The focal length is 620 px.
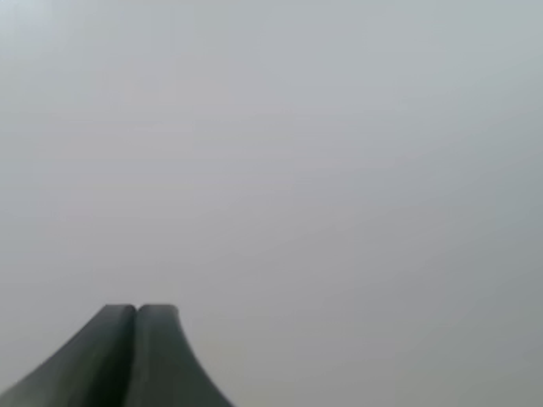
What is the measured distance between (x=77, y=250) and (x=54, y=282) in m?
0.03

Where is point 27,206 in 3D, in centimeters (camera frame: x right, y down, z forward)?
(-21.8, 0.3, 52.8)

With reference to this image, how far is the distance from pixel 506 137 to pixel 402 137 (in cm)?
8.0

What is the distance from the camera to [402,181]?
1.665 ft

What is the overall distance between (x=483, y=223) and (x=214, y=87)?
24.6 centimetres

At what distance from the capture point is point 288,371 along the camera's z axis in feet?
1.60

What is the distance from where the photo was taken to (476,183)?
502 mm

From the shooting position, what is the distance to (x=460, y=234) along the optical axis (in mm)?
496

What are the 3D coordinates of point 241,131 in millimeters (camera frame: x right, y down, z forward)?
(-26, -62, 524)

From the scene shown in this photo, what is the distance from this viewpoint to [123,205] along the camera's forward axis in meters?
0.52

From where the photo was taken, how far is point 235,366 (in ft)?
1.62

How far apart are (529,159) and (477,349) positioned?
154mm

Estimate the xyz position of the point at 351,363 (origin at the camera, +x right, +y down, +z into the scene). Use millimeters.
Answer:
(61, 123, 486)

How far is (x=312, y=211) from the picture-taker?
510 millimetres

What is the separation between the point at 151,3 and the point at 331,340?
0.33 meters

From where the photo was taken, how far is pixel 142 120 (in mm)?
531

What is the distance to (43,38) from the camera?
0.55 meters

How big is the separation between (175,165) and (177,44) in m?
0.11
